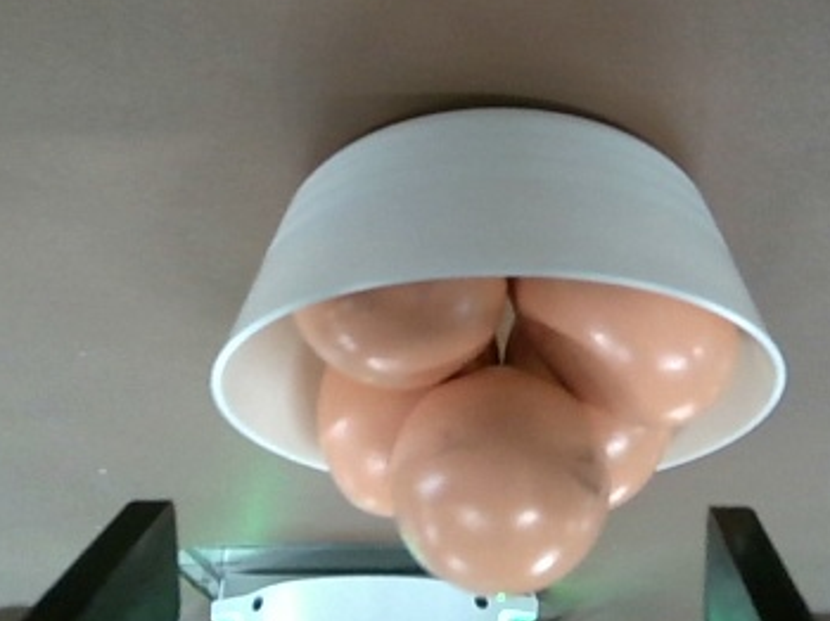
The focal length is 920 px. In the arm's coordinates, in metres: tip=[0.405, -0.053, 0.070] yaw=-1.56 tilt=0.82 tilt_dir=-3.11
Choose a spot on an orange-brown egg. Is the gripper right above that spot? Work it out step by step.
Orange-brown egg: pixel (501, 503)
Going straight down, the gripper lands at: (450, 526)
Error right in the image ≈ 0.010 m
Error up in the image ≈ 0.007 m
Image right, in the arm's axes = (cos(yaw), sin(yaw)) = (cos(-1.56), sin(-1.56)) = (0.011, -1.000)
Image up, in the arm's axes = (-sin(yaw), cos(yaw)) = (1.000, 0.011)
Move = error right × image right + error up × image up = 0.010 × (0.011, -1.000) + 0.007 × (1.000, 0.011) = (0.007, -0.010) m
New position = tip + move = (0.405, -0.053) + (0.007, -0.010) = (0.412, -0.063) m
Length of the move = √(0.007² + (-0.010)²) = 0.012 m
Lined up (within 0.02 m)? 0.012 < 0.02, so yes
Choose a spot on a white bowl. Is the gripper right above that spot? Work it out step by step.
White bowl: pixel (461, 190)
Going straight down, the gripper lands at: (450, 526)
Error right in the image ≈ 0.004 m
Error up in the image ≈ 0.039 m
Image right, in the arm's axes = (cos(yaw), sin(yaw)) = (cos(-1.56), sin(-1.56)) = (0.011, -1.000)
Image up, in the arm's axes = (-sin(yaw), cos(yaw)) = (1.000, 0.011)
Move = error right × image right + error up × image up = 0.004 × (0.011, -1.000) + 0.039 × (1.000, 0.011) = (0.039, -0.004) m
New position = tip + move = (0.405, -0.053) + (0.039, -0.004) = (0.444, -0.057) m
Length of the move = √(0.039² + (-0.004)²) = 0.039 m
Lined up (within 0.02 m)? 0.039 ≥ 0.02, so no
